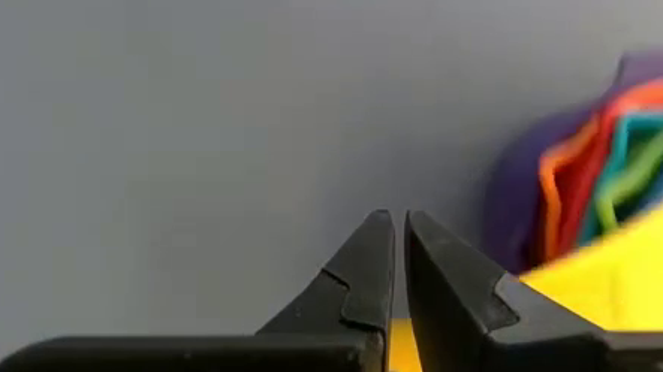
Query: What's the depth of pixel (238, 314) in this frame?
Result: 173mm.
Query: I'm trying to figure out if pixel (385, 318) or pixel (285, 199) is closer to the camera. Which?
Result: Pixel (385, 318).
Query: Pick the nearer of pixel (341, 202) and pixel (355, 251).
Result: Pixel (355, 251).
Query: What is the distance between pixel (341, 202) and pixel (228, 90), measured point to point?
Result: 55mm.
